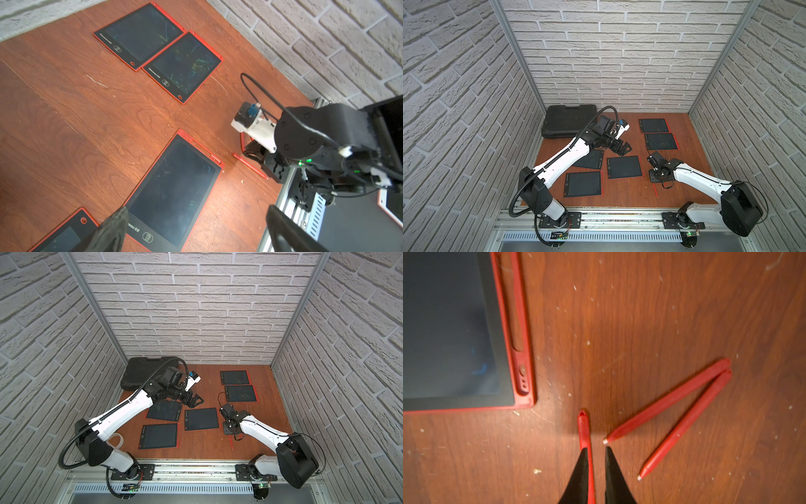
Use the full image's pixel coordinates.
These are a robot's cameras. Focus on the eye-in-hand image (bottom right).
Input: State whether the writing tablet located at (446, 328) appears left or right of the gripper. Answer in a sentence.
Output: To reach the writing tablet located at (446, 328), the hand has to go left.
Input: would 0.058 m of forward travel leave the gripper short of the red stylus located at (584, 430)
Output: no
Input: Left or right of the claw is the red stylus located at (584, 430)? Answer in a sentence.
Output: Relative to the gripper, the red stylus located at (584, 430) is on the left.
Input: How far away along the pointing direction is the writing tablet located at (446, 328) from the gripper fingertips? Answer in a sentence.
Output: The forward offset of the writing tablet located at (446, 328) from the gripper's fingertips along the tool axis is 37 mm.
